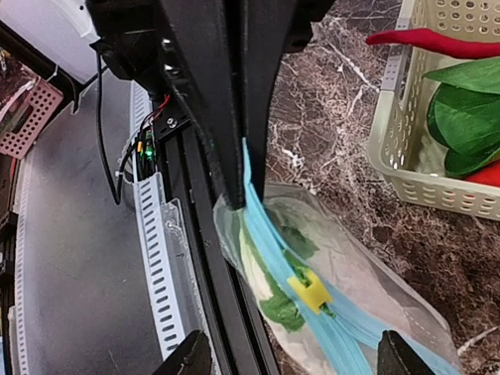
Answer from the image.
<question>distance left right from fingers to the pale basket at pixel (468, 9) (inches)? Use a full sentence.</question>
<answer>The left/right displacement of the pale basket relative to the tool tip is 6.6 inches right.</answer>
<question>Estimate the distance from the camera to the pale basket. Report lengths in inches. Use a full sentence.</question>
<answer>Looking through the camera, the pale basket is about 10.6 inches away.</answer>
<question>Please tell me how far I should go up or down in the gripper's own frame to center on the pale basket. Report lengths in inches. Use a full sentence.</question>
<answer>On the wrist cam picture, the pale basket is away from where the fingers aim, vertically, by 4.5 inches up.</answer>
